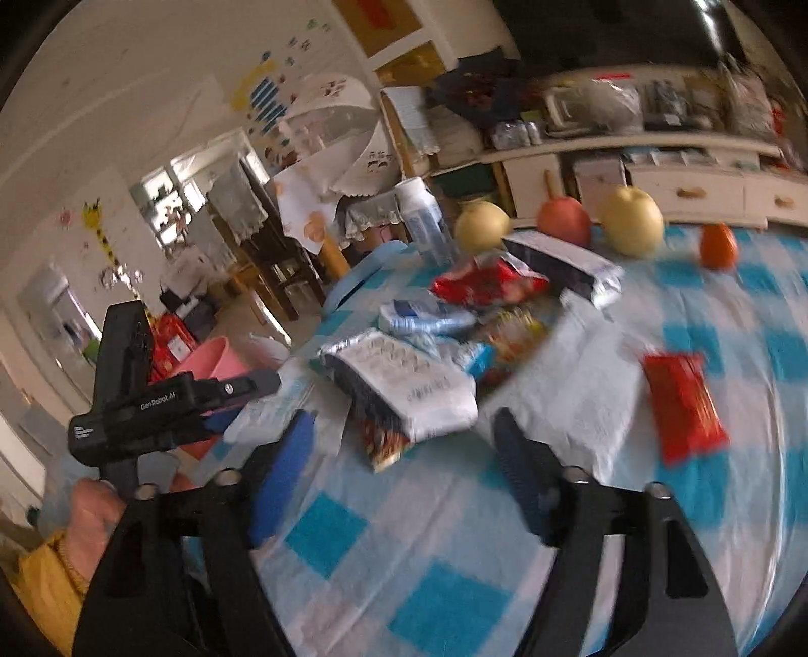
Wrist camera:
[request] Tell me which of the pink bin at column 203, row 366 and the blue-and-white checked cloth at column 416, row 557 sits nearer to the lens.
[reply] blue-and-white checked cloth
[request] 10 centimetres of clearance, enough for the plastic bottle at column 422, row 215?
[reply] yep
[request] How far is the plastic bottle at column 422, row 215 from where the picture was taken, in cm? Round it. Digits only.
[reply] 40
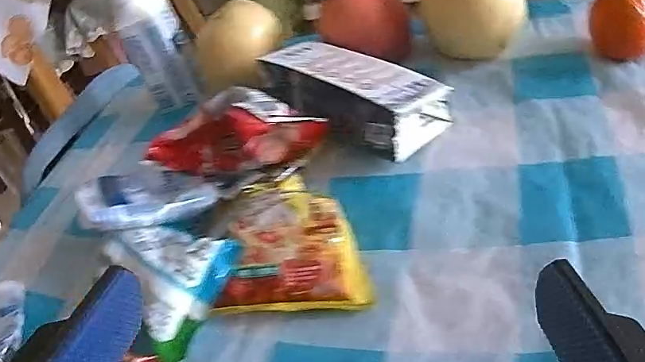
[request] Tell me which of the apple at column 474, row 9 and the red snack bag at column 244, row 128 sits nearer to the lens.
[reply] red snack bag
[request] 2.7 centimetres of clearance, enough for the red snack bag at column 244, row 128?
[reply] nope
